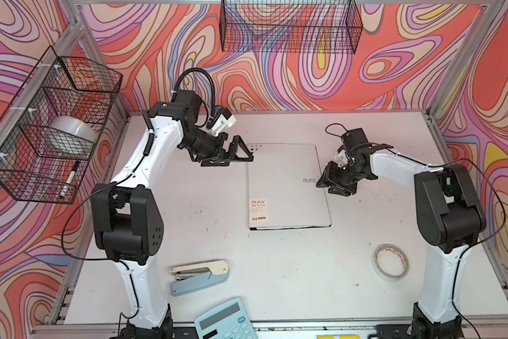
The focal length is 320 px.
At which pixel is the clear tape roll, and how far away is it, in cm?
(377, 270), 84.6 cm
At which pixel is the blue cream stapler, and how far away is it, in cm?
(195, 277), 81.9 cm
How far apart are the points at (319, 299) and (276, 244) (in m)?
0.18
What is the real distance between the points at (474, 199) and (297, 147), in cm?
62.2
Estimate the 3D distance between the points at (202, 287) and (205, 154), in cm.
33.8
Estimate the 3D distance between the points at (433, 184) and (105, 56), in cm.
103.4
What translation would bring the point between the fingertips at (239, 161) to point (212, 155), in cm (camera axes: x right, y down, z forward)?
-5.7, -1.8, -8.6
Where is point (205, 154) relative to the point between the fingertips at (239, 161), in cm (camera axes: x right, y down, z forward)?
-7.7, -2.0, -8.2
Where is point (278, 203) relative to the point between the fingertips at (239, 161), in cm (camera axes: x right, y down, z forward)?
10.6, 13.3, 11.3
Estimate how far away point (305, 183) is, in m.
1.03
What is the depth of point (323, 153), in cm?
111.3
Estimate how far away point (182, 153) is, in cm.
71.6
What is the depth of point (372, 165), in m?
0.75
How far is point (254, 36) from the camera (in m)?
1.04
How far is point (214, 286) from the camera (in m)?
0.83
